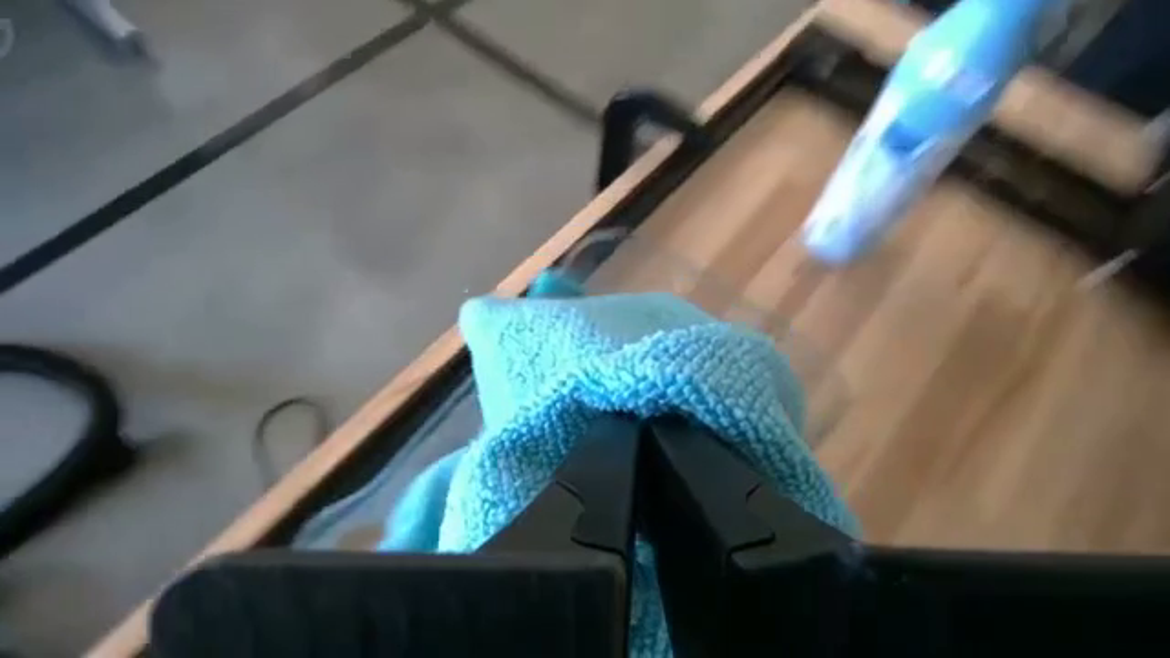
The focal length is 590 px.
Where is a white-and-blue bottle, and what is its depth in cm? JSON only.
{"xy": [973, 48], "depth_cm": 31.0}
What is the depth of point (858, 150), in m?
0.400
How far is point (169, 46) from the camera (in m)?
1.746
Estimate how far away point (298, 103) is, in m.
1.665
